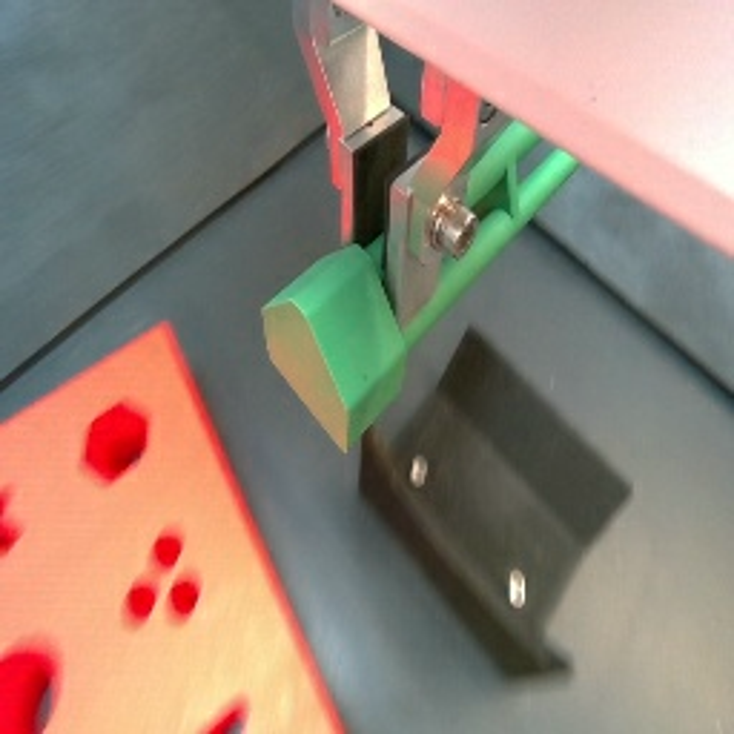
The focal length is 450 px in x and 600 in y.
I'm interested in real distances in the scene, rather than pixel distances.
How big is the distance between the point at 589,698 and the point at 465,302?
0.21 meters

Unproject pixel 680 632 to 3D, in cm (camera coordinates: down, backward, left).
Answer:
(11.5, -26.0, -18.9)

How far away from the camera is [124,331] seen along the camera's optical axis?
327 millimetres

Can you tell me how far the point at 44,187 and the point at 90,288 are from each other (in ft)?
0.18

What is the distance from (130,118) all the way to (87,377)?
15.4 centimetres

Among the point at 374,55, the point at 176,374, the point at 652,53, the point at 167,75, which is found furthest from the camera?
the point at 167,75

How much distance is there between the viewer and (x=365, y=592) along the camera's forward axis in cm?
26.4

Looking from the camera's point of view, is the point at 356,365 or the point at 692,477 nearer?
the point at 356,365

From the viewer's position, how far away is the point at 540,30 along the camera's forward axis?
0.07 metres

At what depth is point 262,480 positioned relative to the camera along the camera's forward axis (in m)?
0.29

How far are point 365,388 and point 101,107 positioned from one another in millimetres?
287

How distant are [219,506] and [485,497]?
160 millimetres

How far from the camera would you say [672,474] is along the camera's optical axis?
29.7 cm

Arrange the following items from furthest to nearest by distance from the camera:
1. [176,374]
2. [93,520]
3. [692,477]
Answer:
[692,477] > [176,374] > [93,520]

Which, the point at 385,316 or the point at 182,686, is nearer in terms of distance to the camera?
the point at 385,316

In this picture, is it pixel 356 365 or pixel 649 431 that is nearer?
pixel 356 365

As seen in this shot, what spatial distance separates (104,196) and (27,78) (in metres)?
0.07

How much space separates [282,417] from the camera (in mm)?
304

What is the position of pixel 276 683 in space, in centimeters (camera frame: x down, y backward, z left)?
(10.6, -20.1, 3.7)

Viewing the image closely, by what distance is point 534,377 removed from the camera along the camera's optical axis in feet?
1.06

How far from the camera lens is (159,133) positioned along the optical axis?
333 millimetres

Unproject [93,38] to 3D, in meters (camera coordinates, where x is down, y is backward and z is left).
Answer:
(-0.170, -0.304, 0.182)

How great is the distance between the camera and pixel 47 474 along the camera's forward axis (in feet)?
0.77
